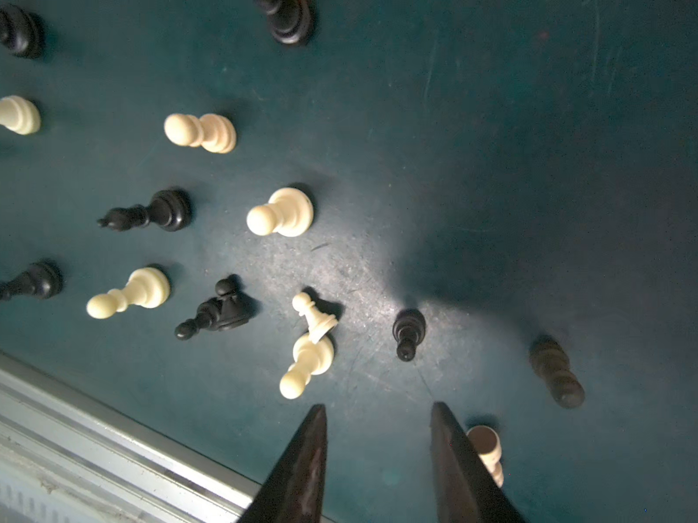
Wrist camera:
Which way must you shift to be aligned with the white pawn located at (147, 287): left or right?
left
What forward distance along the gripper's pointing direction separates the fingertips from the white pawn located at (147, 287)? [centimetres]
approximately 7 cm
